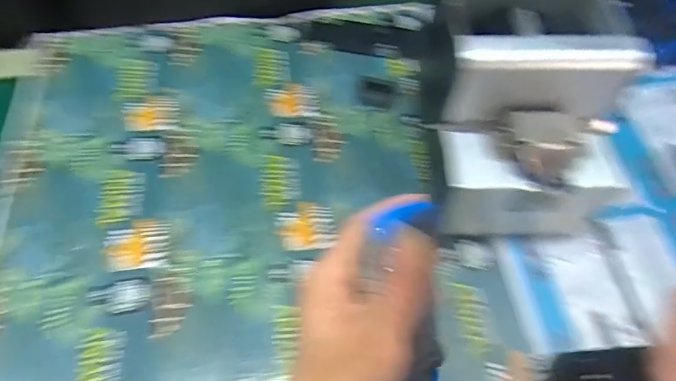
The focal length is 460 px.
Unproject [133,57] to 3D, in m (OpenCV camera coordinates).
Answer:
(-0.225, -0.146, 0.507)

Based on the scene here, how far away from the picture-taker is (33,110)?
0.472 meters

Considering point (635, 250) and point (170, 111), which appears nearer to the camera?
point (635, 250)

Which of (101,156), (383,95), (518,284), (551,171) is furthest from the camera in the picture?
(383,95)

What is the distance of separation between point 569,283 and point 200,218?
0.311m

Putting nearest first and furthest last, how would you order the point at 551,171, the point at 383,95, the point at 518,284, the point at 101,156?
the point at 551,171
the point at 518,284
the point at 101,156
the point at 383,95

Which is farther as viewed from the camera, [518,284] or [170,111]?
[170,111]

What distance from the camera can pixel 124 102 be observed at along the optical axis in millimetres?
467

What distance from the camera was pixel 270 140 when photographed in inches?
17.52

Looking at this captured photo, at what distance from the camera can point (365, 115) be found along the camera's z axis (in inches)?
18.39

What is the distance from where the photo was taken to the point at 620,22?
0.341 m

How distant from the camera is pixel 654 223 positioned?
40.2 cm

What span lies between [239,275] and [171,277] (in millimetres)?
56

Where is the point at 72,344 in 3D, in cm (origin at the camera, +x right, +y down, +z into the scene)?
(-19.7, 11.4, 34.2)

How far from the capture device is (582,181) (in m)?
0.331

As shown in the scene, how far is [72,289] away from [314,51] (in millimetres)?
334

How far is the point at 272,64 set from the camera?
0.499m

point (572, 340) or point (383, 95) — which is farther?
point (383, 95)

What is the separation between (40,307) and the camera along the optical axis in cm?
35.7

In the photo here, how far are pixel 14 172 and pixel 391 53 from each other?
0.390 m

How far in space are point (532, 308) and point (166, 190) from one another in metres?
0.326

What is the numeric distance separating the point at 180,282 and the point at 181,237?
4.1 centimetres

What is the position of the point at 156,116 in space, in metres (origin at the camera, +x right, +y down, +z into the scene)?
(-0.182, -0.074, 0.460)
